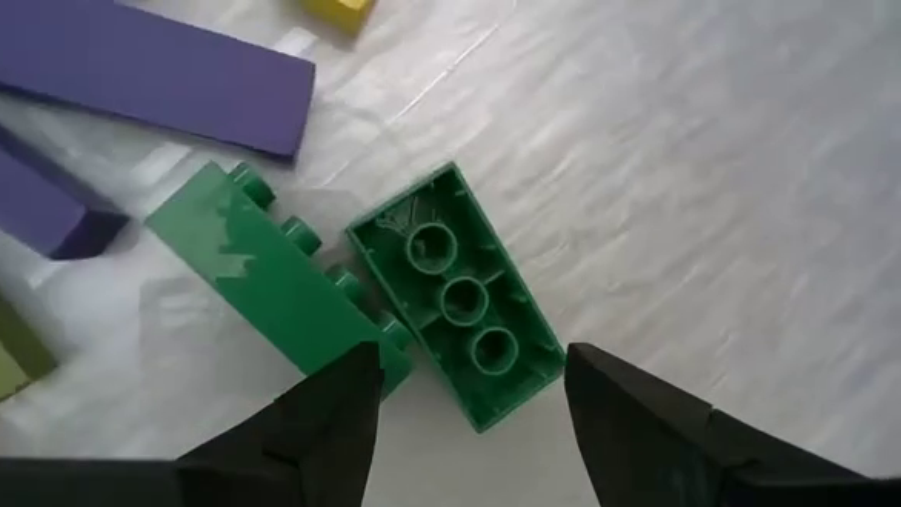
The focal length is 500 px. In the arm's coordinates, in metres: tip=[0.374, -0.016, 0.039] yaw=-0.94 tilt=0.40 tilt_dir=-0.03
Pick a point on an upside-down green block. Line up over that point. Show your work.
Upside-down green block: at (455, 300)
Where the gripper would land: (431, 351)
Offset right in the image ≈ 0.006 m
Offset up in the image ≈ 0.013 m
Image right, in the arm's axes = (cos(yaw), sin(yaw)) = (cos(-0.94), sin(-0.94)) = (0.590, -0.808)
Image up, in the arm's axes = (-sin(yaw), cos(yaw)) = (0.808, 0.590)
Move = offset right × image right + offset up × image up = 0.006 × (0.590, -0.808) + 0.013 × (0.808, 0.590) = (0.014, 0.003) m
Goal = tip + move = (0.374, -0.016) + (0.014, 0.003) = (0.388, -0.013) m
Length of the move = √(0.014² + 0.003²) = 0.014 m
Lined up already (within 0.02 m)? 0.014 < 0.02, so yes
